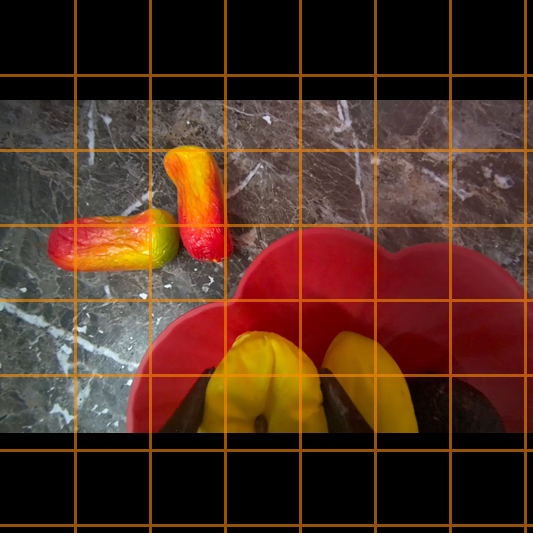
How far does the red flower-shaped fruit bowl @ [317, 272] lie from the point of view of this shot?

Approx. 11.4 centimeters

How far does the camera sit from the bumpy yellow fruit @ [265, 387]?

Approx. 7.0 centimeters

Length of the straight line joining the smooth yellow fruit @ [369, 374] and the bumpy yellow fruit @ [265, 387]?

Approx. 6.5 centimeters

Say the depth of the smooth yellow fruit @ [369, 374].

Approx. 10.1 centimeters

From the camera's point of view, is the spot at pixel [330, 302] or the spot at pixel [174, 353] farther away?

The spot at pixel [330, 302]

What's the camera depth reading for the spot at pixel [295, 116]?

Approx. 16.5 centimeters

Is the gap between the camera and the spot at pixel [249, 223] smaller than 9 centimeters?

No

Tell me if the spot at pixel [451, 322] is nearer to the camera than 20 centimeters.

Yes

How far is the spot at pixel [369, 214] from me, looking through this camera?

Approx. 15.5 centimeters

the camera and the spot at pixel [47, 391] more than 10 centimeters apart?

Yes

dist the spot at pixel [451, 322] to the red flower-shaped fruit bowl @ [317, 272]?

Approx. 8.8 centimeters

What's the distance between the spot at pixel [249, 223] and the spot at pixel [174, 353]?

Approx. 10.1 centimeters

